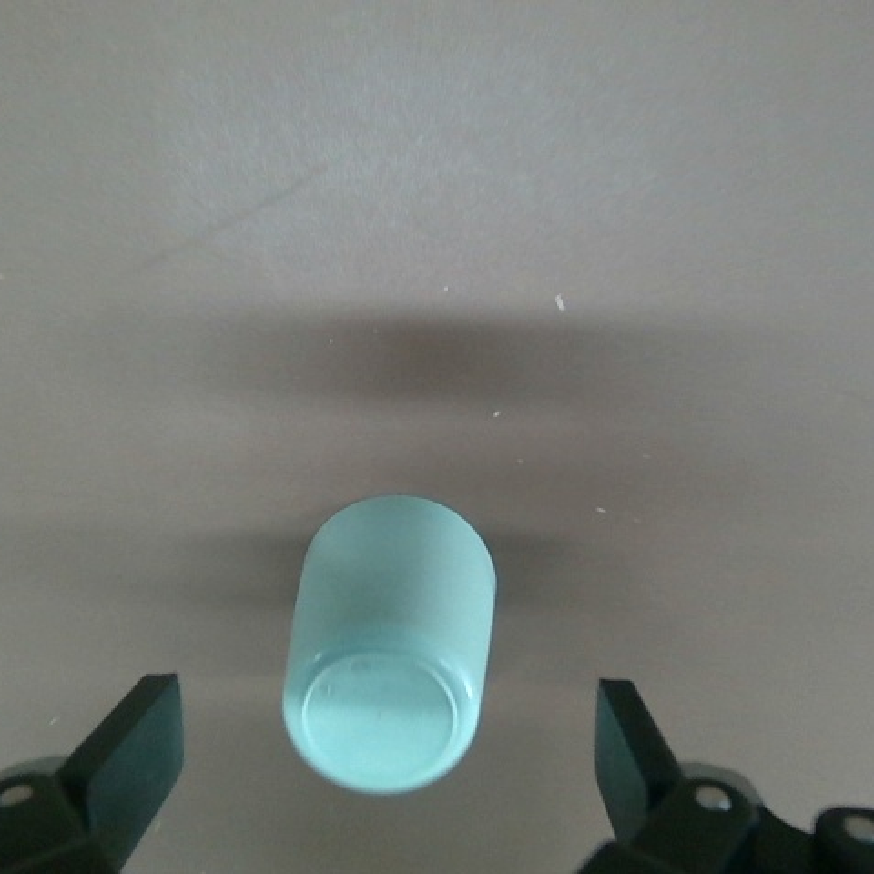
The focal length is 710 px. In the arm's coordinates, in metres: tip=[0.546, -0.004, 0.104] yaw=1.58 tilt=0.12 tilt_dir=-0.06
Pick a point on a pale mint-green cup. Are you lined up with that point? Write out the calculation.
Pale mint-green cup: at (388, 667)
Going straight down, the gripper lands at: (404, 623)
Gap right in the picture ~ -0.003 m
Gap up in the picture ~ -0.007 m
Picture right, in the arm's axes = (cos(yaw), sin(yaw)) = (cos(1.58), sin(1.58)) = (-0.009, 1.000)
Picture up, in the arm's axes = (-sin(yaw), cos(yaw)) = (-1.000, -0.009)
Move = gap right * picture right + gap up * picture up = -0.003 * (-0.009, 1.000) + (-0.007) * (-1.000, -0.009) = (0.007, -0.003) m
Target = tip + move = (0.546, -0.004) + (0.007, -0.003) = (0.553, -0.007) m
Distance to move = sqrt(0.007**2 + (-0.003)**2) = 0.008 m
Lined up (within 0.02 m)? 0.008 < 0.02, so yes
